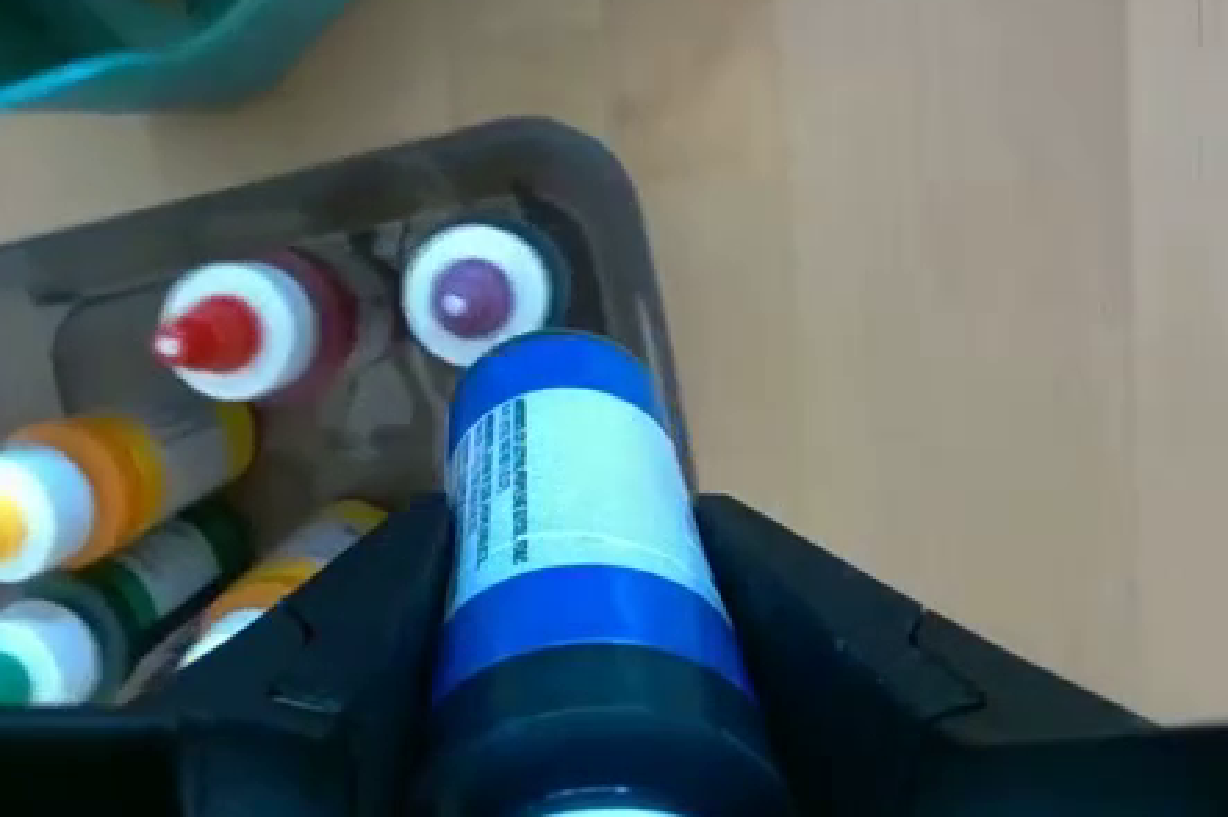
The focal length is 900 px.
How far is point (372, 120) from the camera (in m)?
0.267
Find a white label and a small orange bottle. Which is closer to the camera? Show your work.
White label: at (566, 483), depth ≈ 9.3 cm
Small orange bottle: at (54, 502), depth ≈ 18.8 cm
Comparison: 9.3 < 18.8
Closer to the camera: white label
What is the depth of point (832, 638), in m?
0.070
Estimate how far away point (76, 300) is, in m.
0.281
